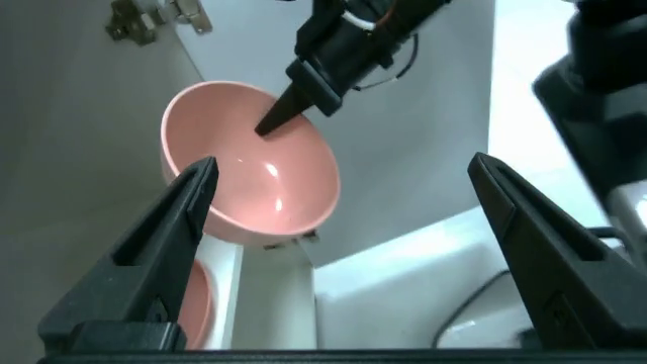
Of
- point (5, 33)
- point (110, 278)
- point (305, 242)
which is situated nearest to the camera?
point (110, 278)

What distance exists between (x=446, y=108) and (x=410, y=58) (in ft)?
0.369

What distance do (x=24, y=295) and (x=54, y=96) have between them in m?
0.278

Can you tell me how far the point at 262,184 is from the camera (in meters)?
0.359

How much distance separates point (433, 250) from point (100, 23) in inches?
28.53

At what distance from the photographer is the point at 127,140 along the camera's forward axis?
46.9 centimetres

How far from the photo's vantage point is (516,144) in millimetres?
918

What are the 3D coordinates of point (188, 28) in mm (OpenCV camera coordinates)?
(-159, -187, 385)

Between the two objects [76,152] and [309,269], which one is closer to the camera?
[76,152]

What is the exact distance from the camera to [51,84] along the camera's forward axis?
409 mm

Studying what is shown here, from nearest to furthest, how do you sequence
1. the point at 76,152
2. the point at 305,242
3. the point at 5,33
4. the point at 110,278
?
the point at 110,278
the point at 5,33
the point at 76,152
the point at 305,242

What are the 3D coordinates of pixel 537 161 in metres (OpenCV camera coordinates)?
(0.550, -0.067, 0.844)

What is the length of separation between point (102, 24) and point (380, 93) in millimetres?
360

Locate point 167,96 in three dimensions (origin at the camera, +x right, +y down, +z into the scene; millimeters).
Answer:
(-207, -120, 434)

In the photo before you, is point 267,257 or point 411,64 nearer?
point 411,64

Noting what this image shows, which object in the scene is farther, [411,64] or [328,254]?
[328,254]

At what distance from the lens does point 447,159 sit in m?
0.595

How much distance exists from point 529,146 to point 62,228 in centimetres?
107.0

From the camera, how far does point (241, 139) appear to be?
1.174 ft

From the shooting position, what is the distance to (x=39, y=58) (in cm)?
38.6

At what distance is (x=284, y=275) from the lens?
678 millimetres

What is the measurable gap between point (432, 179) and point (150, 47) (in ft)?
1.613

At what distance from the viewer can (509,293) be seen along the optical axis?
1.394 ft
